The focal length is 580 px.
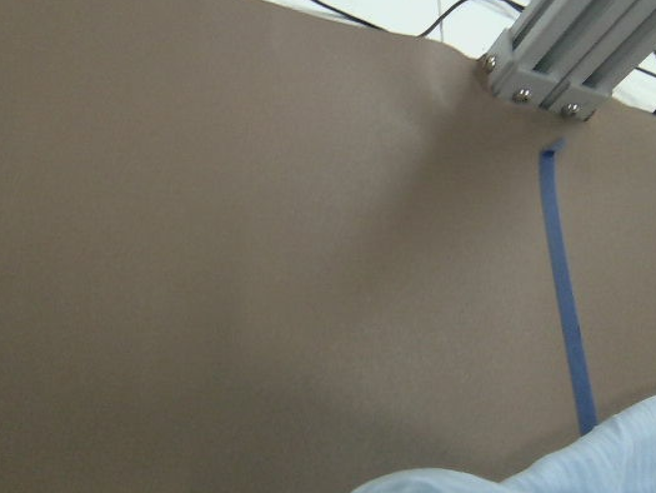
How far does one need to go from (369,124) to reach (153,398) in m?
0.171

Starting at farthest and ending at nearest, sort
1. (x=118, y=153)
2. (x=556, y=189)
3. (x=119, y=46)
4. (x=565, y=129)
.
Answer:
1. (x=565, y=129)
2. (x=556, y=189)
3. (x=119, y=46)
4. (x=118, y=153)

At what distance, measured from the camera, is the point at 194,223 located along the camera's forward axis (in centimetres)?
24.1

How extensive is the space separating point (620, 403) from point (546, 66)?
0.567ft

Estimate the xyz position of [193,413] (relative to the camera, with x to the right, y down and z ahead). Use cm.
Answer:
(-4.8, 5.9, 20.6)

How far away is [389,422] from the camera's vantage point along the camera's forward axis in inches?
8.96

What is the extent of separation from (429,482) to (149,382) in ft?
0.334

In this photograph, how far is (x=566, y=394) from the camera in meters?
0.259

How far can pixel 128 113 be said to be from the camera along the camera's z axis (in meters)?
0.257

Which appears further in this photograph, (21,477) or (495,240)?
(495,240)

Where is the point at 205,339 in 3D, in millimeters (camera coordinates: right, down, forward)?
(-46, 35, 220)

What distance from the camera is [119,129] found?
0.252m

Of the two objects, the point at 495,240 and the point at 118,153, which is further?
the point at 495,240

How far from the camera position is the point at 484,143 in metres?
0.317

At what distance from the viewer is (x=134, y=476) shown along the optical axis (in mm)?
191

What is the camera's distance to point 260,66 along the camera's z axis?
0.294 meters

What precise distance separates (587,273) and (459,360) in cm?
9.5

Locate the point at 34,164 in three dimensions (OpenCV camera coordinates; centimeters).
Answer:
(-11.9, -3.3, 23.2)

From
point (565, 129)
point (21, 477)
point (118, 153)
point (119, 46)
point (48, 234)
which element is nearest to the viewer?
point (21, 477)

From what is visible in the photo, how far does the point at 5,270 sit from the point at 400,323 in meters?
0.155

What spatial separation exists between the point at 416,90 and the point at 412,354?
0.152 metres

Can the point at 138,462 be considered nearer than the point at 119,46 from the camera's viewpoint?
Yes

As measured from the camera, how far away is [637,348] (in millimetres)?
284
